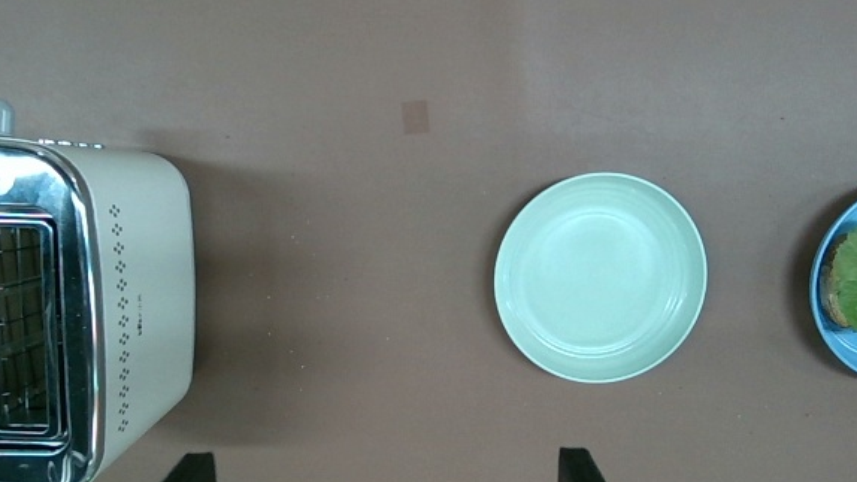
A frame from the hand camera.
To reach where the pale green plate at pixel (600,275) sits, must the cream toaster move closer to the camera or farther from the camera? farther
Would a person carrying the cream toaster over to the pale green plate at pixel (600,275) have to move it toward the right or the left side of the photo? right
